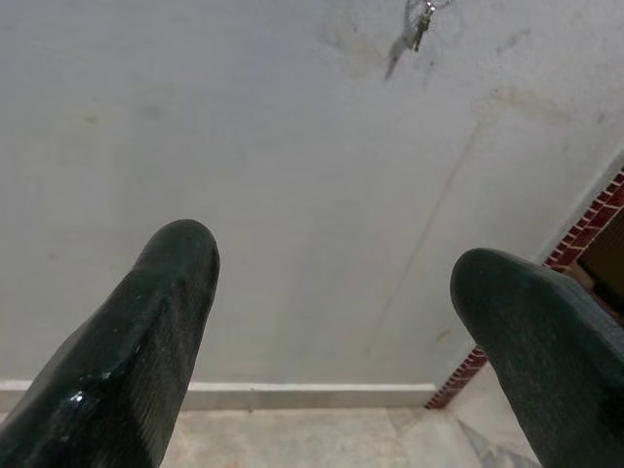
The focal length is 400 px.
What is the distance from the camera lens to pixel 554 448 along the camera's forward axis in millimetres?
69

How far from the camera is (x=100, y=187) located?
1.816 feet

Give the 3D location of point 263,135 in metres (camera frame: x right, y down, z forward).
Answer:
(-0.070, -0.139, 0.557)

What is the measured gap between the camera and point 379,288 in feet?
2.630

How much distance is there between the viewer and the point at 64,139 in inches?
20.01

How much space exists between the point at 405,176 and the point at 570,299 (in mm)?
598

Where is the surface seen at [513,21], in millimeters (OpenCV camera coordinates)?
(271, -288, 534)

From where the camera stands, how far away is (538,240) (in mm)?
810

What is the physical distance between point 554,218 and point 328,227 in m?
0.464

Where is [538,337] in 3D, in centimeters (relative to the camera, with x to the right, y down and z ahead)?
(4.1, 1.9, 7.2)

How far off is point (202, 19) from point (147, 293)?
48.3 cm

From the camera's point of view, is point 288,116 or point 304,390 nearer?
point 288,116

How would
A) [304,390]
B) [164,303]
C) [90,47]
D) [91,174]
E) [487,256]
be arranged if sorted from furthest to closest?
[304,390]
[91,174]
[90,47]
[487,256]
[164,303]

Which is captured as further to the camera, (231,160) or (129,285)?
(231,160)

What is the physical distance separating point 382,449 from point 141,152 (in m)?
0.861

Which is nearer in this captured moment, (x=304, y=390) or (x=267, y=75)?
(x=267, y=75)

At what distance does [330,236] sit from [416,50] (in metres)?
0.321

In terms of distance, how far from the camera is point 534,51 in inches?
22.21

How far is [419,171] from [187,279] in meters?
0.616

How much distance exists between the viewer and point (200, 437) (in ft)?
2.834

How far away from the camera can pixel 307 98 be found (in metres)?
0.540

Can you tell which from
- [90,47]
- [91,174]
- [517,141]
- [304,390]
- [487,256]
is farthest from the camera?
[304,390]

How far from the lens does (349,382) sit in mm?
972
